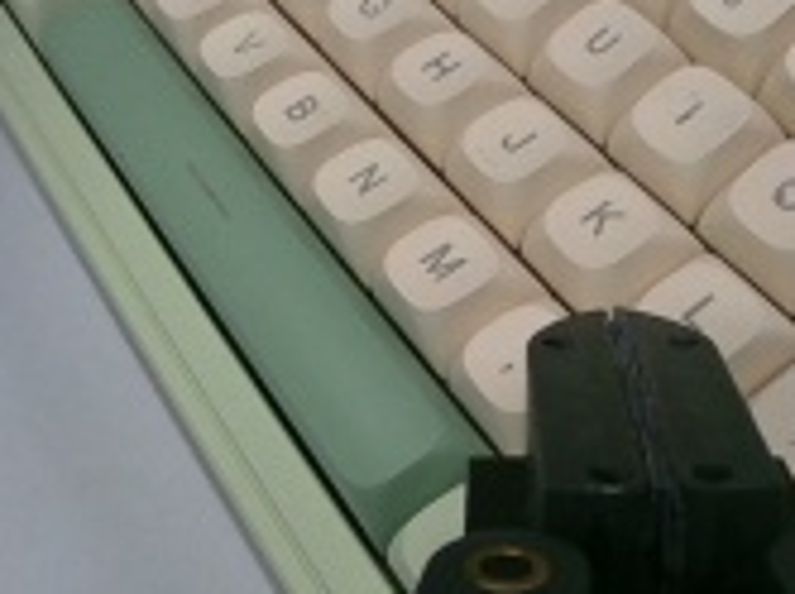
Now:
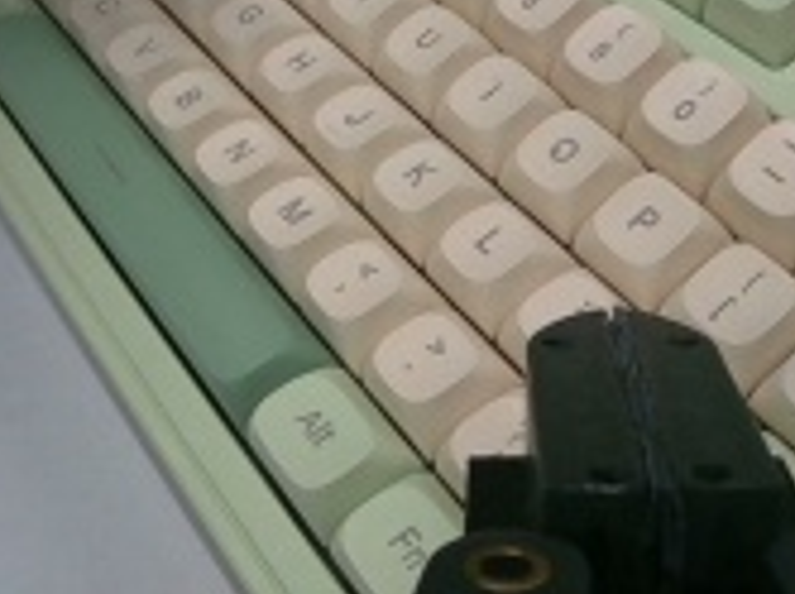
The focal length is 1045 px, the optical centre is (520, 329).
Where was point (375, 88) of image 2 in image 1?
[535, 102]
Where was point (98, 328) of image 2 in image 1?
[193, 397]
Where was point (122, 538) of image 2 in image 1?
out of view
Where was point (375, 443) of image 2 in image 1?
hidden
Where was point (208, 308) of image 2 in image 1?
[335, 385]
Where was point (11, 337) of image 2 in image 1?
[83, 386]
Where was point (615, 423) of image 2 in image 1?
on the gripper
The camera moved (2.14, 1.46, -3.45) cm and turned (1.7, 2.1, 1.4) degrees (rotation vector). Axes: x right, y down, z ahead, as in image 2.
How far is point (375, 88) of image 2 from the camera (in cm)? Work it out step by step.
Match in image 1: (535, 102)
Lens distortion: small
Corrected for the turn = (535, 102) rotated by (-1.7, -2.1, -1.4) degrees = (492, 134)
Parallax in x = 492 − 375 = 117 px
Pixels from centre = 492 − 520 = -28 px
Depth = (focal length × move right − pixels from centre × move ahead) ÷ parallax = (1045 × 2.14 − (-28) × (-3.45)) ÷ 117 = (2236.3 − 96.6) ÷ 117 = 2139.7 ÷ 117 = 18.3 cm
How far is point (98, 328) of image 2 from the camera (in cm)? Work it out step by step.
Match in image 1: (193, 397)
Lens distortion: small
Corrected for the turn = (193, 397) rotated by (-1.7, -2.1, -1.4) degrees = (152, 438)
Parallax in y = 438 − 328 = 110 px
Pixels from centre = 438 − 329 = 109 px
Depth = (focal length × move down − pixels from centre × move ahead) ÷ parallax = (1045 × 1.46 − 109 × (-3.45)) ÷ 110 = (1525.7 − (-376.05)) ÷ 110 = 1901.75 ÷ 110 = 17.3 cm
